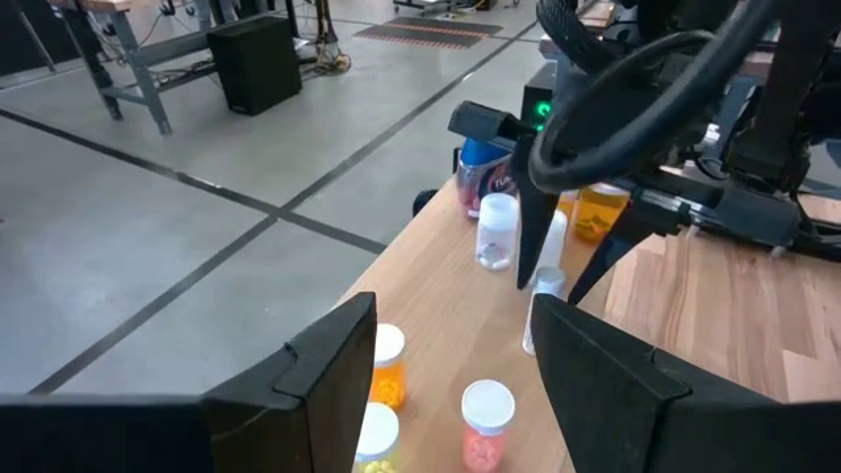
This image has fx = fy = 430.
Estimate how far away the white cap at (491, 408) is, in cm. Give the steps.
Physical span: about 2.6 cm
Edges: (465, 390), (509, 421)
Span in the image = sqrt((509 - 465)^2 + (421 - 390)^2) = 54 px
Distance from the camera = focal length * physical span / span in the image = 430 * 2.6 / 54 = 20.7 cm
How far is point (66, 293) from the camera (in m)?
1.797
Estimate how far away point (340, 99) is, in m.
3.493
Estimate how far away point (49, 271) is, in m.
1.914
